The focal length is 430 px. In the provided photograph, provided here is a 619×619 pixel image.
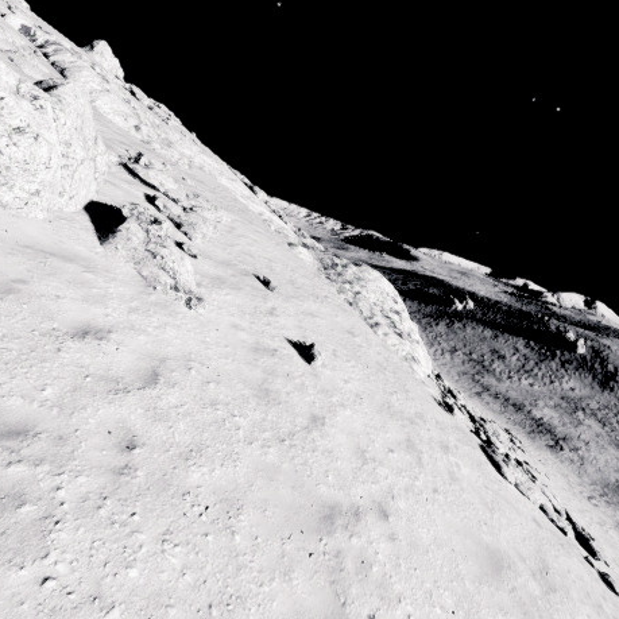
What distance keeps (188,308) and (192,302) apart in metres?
0.13

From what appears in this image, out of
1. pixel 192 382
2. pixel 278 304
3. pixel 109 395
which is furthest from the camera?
pixel 278 304

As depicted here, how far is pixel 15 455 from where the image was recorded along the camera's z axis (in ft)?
14.7

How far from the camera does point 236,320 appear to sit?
10.2m

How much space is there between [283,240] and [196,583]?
61.3 feet

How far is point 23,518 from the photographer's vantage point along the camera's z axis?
13.3 feet

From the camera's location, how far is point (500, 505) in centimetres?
1128

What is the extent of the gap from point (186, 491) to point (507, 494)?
10964 mm

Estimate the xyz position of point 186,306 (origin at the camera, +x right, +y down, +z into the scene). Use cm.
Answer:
(-247, -8, 914)

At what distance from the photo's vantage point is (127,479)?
4.96 metres

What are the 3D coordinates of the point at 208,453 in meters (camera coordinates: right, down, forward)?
(-1.31, 1.90, 5.99)

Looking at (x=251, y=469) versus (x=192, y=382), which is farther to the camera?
(x=192, y=382)

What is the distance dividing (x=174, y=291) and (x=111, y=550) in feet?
18.2

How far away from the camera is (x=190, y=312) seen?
9095 mm

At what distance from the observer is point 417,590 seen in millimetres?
6165

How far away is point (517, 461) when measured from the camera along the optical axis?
2046cm

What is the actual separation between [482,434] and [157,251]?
45.5 feet

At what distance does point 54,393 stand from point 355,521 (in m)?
4.45

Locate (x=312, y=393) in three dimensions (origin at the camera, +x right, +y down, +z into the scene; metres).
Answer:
(0.10, 1.78, 9.46)

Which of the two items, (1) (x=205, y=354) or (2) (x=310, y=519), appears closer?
(2) (x=310, y=519)

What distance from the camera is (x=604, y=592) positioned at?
38.8 ft

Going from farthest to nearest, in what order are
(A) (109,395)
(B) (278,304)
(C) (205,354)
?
1. (B) (278,304)
2. (C) (205,354)
3. (A) (109,395)

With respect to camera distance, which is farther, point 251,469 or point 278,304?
point 278,304
